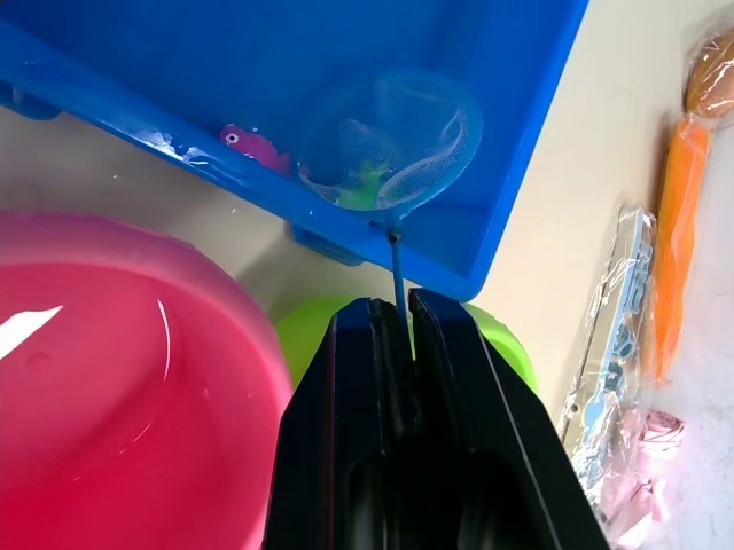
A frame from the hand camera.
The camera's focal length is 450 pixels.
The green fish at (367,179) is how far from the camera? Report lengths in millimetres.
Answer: 160
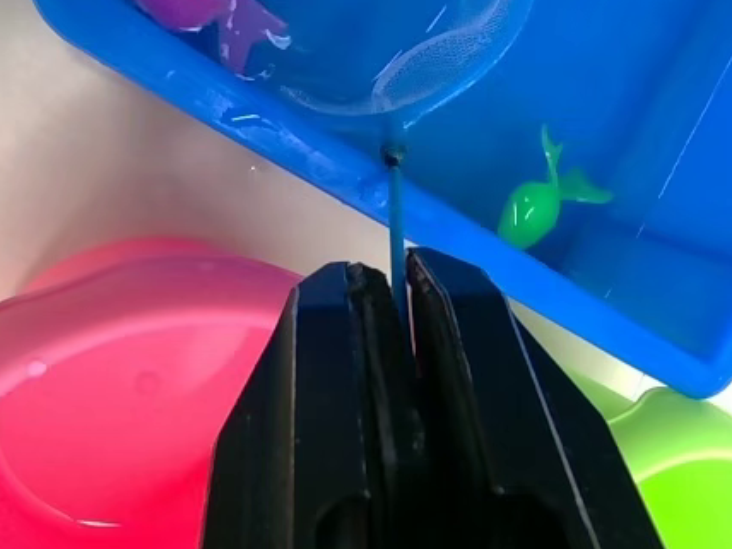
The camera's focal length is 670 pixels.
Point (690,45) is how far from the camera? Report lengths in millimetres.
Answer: 216
